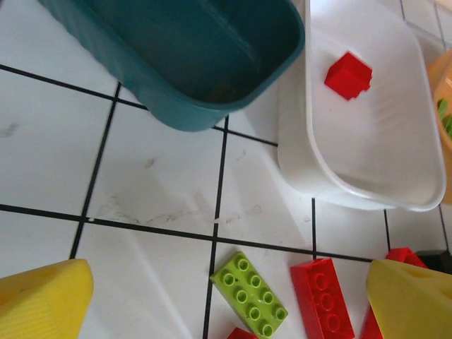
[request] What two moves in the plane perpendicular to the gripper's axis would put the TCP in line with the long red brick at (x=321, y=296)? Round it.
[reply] right: 8 cm, down: 12 cm
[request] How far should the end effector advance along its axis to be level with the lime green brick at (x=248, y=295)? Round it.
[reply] 8 cm
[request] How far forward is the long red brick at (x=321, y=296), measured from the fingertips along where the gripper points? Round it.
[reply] 9 cm
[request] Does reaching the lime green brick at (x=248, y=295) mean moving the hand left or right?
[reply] right
